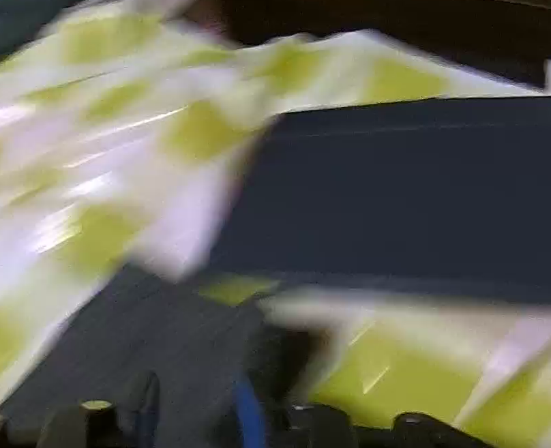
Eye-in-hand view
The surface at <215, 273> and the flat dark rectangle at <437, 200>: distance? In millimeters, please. Close to 120 mm.
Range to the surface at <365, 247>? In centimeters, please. About 24.0 cm from the camera.
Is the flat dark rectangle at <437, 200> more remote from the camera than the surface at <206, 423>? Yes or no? yes
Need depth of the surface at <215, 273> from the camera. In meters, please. Looks like 0.260 m.
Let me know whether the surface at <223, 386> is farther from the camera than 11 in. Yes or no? no
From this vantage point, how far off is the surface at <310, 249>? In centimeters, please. Roughly 25.0 cm.
